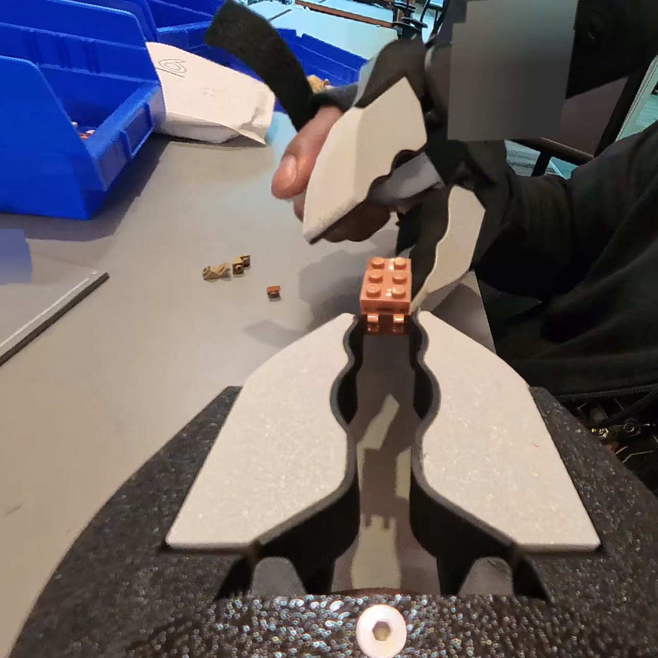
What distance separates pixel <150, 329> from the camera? I'd say 26.1 centimetres.
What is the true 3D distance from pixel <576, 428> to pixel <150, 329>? It comes to 24.0 centimetres.
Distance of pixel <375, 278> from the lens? Approximately 13.9 centimetres.
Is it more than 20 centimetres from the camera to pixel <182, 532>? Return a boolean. false
